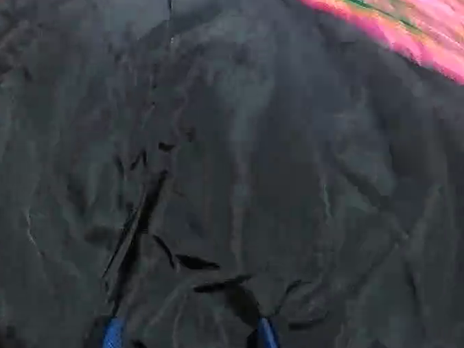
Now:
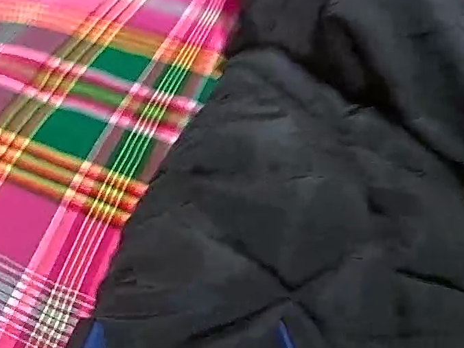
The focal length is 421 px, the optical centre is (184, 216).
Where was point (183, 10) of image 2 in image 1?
out of view
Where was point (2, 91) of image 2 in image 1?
out of view
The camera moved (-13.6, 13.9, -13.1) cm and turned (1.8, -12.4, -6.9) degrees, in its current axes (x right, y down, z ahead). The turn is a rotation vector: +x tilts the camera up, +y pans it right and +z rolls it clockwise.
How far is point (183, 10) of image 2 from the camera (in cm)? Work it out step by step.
In image 1: out of view, so can't triangulate
Estimated depth ≈ 33.8 cm
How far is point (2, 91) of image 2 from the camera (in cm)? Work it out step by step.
In image 1: out of view, so can't triangulate
Estimated depth ≈ 25.2 cm
